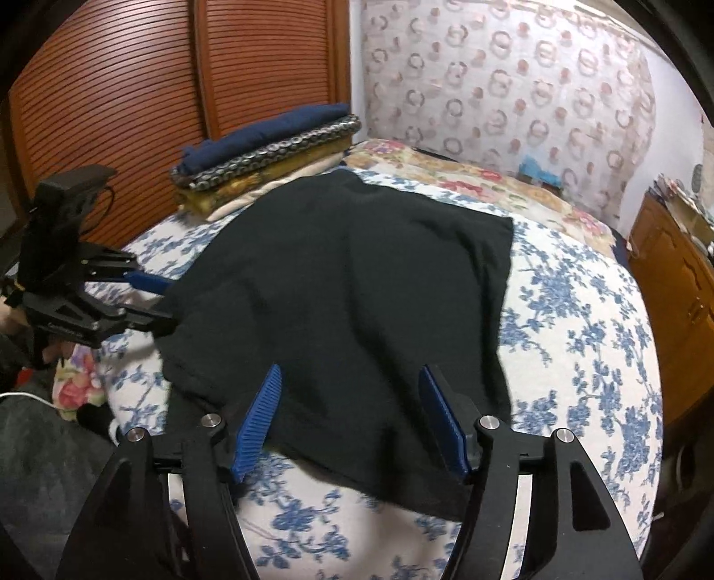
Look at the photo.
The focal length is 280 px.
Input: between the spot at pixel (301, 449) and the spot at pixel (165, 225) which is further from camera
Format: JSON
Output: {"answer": "spot at pixel (165, 225)"}
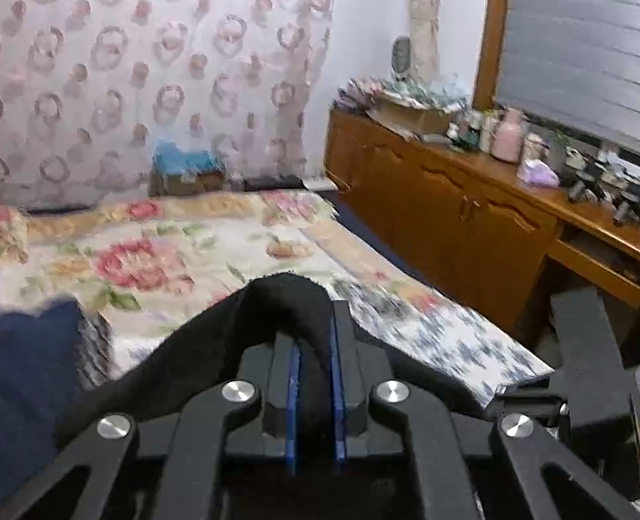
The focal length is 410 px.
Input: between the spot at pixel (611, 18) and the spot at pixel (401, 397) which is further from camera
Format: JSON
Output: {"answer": "spot at pixel (611, 18)"}
